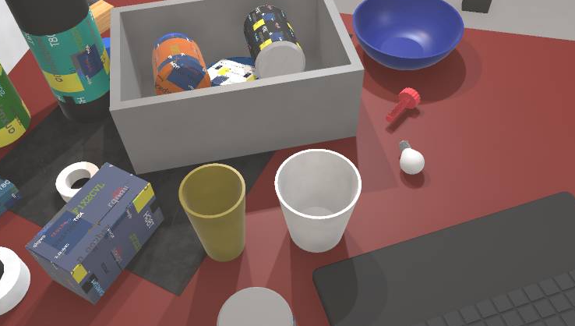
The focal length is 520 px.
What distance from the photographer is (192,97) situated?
595 millimetres

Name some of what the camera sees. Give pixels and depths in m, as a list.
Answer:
- box [97,232]: 0.536 m
- bulb [410,159]: 0.648 m
- cup [214,199]: 0.583 m
- bolt [405,102]: 0.723 m

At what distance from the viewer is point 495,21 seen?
7.350ft

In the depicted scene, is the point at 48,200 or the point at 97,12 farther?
the point at 97,12

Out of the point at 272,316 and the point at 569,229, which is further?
the point at 569,229

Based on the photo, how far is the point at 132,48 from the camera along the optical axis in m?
0.75

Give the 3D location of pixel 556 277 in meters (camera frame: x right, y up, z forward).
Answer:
(0.291, -0.124, 0.563)

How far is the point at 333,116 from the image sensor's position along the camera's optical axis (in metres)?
0.67

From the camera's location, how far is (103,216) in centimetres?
54.8

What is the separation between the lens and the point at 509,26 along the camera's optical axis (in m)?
2.22

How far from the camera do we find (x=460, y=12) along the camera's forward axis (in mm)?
2287

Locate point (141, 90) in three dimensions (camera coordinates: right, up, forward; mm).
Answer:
(-219, 109, 773)

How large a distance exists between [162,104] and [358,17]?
0.36 m

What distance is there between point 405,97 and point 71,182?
466 millimetres

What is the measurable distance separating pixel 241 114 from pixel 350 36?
303 millimetres

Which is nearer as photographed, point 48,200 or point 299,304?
point 299,304

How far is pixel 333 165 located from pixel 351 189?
0.03 m

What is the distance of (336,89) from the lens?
0.63m
